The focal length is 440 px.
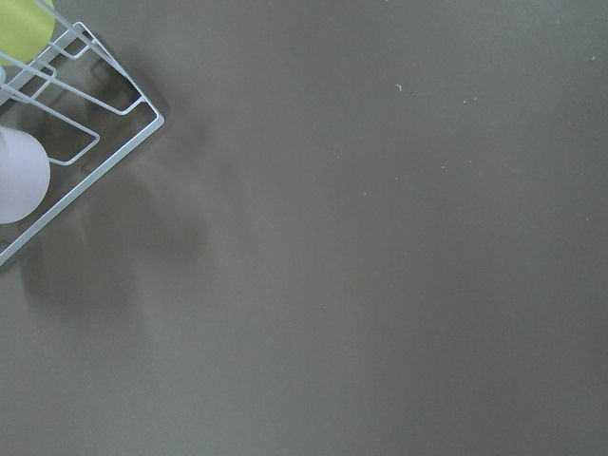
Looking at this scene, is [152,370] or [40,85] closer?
[152,370]

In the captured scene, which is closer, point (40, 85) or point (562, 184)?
point (562, 184)

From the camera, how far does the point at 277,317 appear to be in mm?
408

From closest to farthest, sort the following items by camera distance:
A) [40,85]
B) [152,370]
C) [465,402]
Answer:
[465,402] < [152,370] < [40,85]

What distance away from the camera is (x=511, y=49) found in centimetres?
40.8

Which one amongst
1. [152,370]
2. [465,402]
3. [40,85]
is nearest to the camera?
[465,402]

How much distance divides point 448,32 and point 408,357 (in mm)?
303

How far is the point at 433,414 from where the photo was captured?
39.0cm

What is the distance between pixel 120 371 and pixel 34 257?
141 millimetres

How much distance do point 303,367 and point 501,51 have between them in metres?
0.343

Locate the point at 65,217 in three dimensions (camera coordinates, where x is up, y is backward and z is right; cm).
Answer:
(1.3, -43.2, -23.4)

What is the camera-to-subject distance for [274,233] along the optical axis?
1.358 feet

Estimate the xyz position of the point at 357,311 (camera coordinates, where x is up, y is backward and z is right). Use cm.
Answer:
(-7.3, -40.2, 4.8)

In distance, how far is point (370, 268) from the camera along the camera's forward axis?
1.326ft

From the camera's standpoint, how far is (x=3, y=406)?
42.3 cm

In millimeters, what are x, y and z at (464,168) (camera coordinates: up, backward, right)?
(57, -404, 146)

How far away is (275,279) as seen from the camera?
1.347 feet

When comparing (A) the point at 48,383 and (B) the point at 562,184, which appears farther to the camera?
(A) the point at 48,383

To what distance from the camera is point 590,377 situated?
381 millimetres

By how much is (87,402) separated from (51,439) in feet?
0.164

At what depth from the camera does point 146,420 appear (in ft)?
1.347

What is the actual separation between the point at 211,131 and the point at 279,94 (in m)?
0.075

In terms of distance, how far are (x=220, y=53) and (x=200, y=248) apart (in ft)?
0.626
